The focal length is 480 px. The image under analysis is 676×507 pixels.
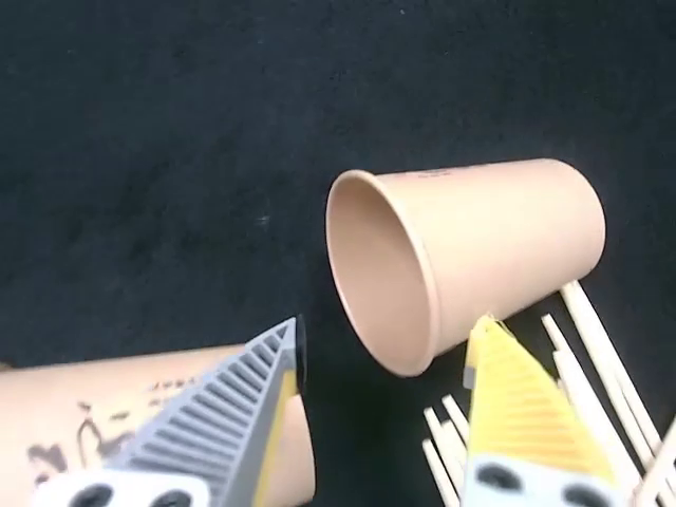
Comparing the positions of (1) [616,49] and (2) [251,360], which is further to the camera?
(1) [616,49]

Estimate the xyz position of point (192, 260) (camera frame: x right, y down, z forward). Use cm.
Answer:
(-5.4, 0.5, 19.4)

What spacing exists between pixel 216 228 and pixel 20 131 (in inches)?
3.44

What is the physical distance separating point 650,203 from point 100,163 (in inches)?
10.19

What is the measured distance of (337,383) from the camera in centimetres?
19.2

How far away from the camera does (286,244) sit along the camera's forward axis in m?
0.203

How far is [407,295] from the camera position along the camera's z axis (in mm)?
182

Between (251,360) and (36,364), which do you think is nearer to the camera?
(251,360)

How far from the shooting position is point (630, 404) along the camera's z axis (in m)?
0.207

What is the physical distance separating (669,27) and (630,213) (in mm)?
126

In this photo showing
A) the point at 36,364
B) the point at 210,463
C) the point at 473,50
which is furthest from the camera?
the point at 473,50

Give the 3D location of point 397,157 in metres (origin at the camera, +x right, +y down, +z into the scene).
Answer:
(0.033, -0.041, 0.223)

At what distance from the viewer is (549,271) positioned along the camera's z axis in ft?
0.522

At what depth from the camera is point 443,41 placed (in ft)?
0.802

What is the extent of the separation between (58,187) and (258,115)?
8.7 cm

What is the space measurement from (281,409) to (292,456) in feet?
0.127

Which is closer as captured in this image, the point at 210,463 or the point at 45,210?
the point at 210,463

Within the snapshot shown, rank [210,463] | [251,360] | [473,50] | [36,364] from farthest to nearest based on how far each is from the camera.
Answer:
[473,50] → [36,364] → [251,360] → [210,463]

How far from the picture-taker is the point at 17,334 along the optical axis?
17.7 cm

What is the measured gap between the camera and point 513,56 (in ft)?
0.819

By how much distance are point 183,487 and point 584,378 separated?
18.7 cm

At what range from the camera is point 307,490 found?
143 millimetres

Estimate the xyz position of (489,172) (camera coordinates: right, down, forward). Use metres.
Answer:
(0.054, -0.025, 0.160)
